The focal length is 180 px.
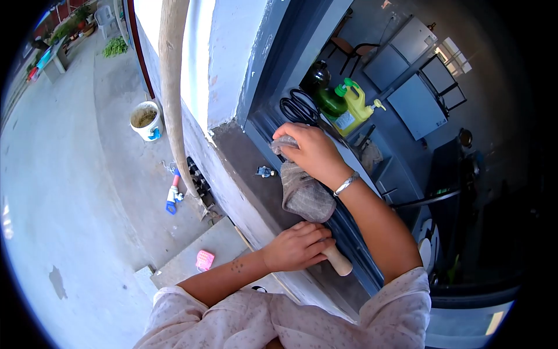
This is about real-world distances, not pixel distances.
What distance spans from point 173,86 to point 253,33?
0.147 meters

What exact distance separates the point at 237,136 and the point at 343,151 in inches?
10.46

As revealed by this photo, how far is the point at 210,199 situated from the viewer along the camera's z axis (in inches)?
51.69

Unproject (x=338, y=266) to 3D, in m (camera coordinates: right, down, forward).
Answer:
(0.148, 0.208, 0.334)

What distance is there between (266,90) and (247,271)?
0.366 m

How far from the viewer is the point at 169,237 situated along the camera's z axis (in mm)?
1117

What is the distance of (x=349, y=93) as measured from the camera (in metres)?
0.560

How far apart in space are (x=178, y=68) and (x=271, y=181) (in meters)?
0.280

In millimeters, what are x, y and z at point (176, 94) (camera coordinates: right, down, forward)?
(-158, -129, 250)

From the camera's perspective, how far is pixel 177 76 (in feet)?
0.715

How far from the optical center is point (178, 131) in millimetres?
339

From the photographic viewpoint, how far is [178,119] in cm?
30.8

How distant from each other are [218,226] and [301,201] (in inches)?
37.69

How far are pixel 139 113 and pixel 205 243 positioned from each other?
1221 millimetres

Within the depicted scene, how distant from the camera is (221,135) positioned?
0.385 metres

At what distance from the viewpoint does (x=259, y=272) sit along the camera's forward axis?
31.7cm

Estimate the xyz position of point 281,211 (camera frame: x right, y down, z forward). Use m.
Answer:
(0.023, 0.084, 0.371)

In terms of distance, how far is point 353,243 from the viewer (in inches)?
13.89
